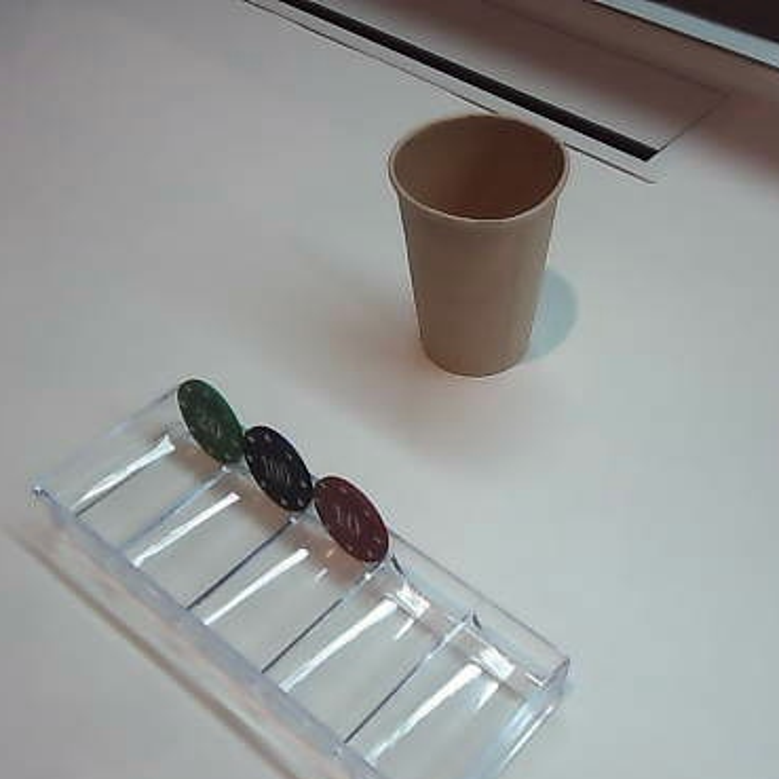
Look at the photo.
**Question:** is the tan paper cup at 478,241 thinner than 9.3 centimeters across
Write 1 for yes and 0 for no.
**Answer:** 1

**Question:** The tan paper cup at 478,241 — real length, in cm?
**Answer:** 11.0 centimeters

